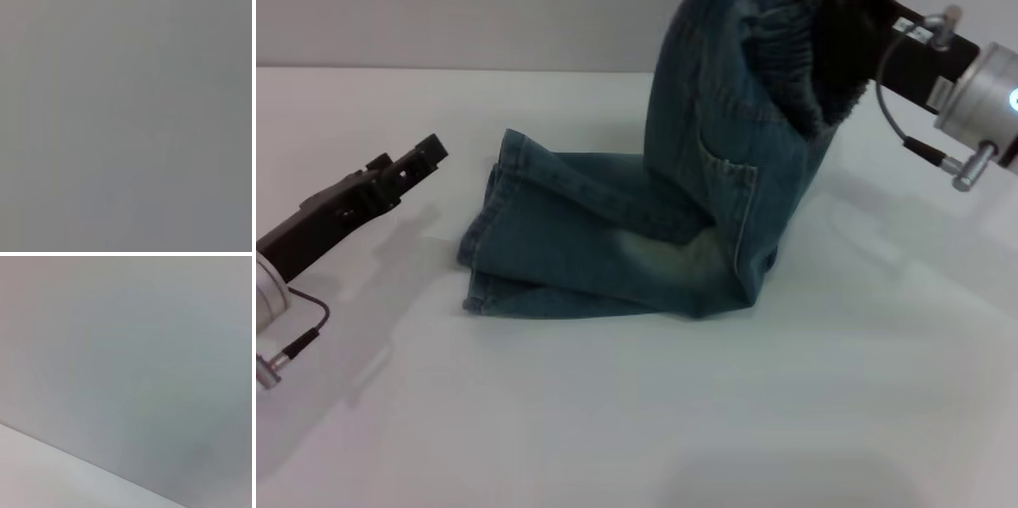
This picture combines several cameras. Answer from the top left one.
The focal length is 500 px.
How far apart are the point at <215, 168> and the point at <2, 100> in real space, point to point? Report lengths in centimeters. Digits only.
17.3
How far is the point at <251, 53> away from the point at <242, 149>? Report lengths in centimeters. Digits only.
8.8
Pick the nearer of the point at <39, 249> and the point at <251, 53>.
point at <251, 53>
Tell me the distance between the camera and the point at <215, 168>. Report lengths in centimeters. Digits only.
39.5
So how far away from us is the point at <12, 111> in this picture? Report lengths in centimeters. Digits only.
39.8
